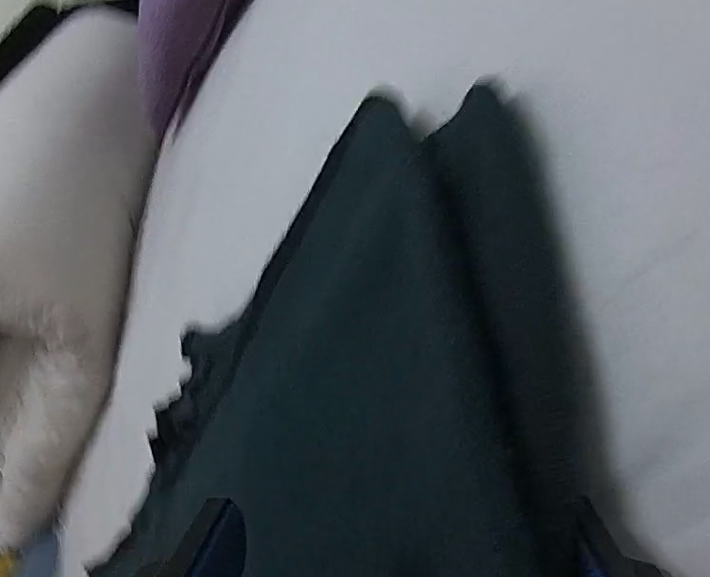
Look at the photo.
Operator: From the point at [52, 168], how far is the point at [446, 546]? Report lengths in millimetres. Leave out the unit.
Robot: 758
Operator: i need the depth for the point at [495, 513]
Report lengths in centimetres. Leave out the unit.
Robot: 11.2
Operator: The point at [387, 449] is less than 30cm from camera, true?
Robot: Yes.
